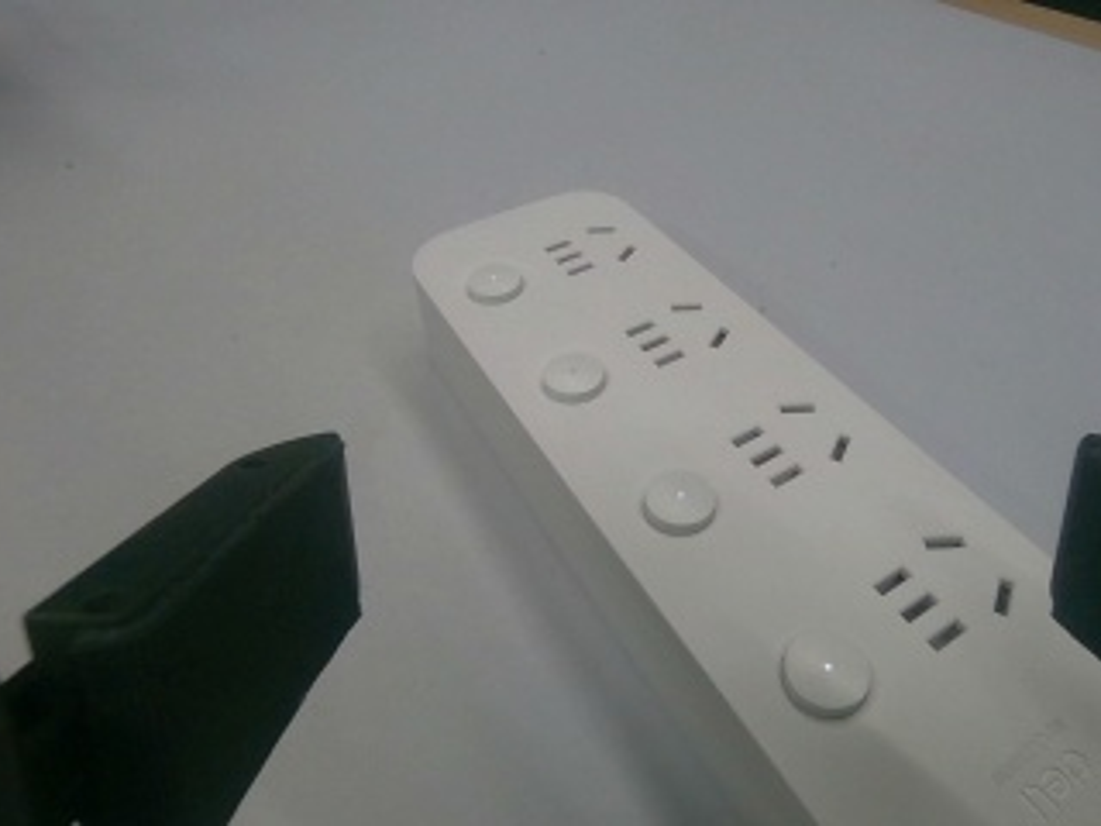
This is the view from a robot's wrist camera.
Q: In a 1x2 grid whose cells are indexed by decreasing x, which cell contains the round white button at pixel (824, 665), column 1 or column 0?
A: Column 0
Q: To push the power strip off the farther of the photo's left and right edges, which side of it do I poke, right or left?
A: Right
